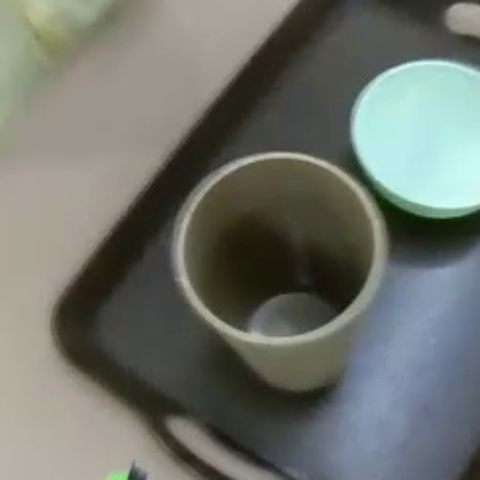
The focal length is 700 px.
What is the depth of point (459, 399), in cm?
42.5
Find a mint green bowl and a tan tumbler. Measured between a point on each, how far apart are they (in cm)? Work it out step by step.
Mint green bowl: at (440, 128), depth ≈ 45.4 cm
Tan tumbler: at (281, 235), depth ≈ 37.6 cm
Difference in the image plane ≈ 12.2 cm
Depth difference = 45.4 − 37.6 = 7.8 cm
Straight-line distance = √(difference in the image plane² + depth difference²) = √(12.2² + 7.8²) = 14.5 cm
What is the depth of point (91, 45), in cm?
55.0
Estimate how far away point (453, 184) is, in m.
0.44
